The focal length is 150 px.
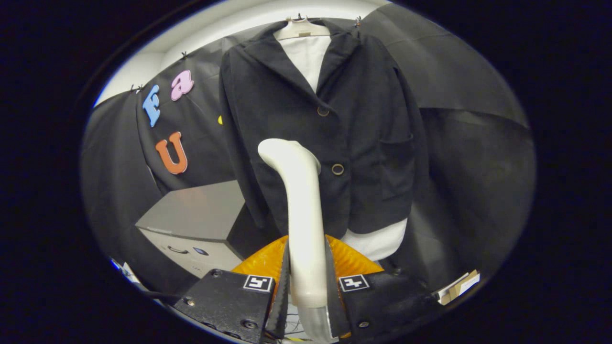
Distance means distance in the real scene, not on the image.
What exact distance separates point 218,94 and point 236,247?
79.8 cm

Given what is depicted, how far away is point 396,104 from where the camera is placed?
9.69 inches

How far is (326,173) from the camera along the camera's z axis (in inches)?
11.08

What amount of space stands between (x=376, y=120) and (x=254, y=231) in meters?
0.425

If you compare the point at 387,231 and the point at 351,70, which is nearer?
the point at 351,70

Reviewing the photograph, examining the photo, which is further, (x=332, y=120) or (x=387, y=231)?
(x=387, y=231)

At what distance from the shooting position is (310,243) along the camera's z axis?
111mm

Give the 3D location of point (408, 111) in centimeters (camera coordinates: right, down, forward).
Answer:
(22.1, -16.5, 26.6)

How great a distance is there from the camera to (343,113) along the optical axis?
254 mm

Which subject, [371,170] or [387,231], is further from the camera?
[387,231]

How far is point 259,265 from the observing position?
3.30 inches

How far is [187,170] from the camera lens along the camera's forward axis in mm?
764

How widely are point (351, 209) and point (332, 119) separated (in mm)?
213

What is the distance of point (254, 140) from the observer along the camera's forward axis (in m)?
0.277

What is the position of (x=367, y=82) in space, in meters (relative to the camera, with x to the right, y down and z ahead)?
(0.111, -0.206, 0.231)

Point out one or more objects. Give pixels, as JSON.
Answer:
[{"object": "white curved plastic garment steamer", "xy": [300, 209]}]

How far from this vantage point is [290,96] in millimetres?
242

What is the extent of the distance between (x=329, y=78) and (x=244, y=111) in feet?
0.583
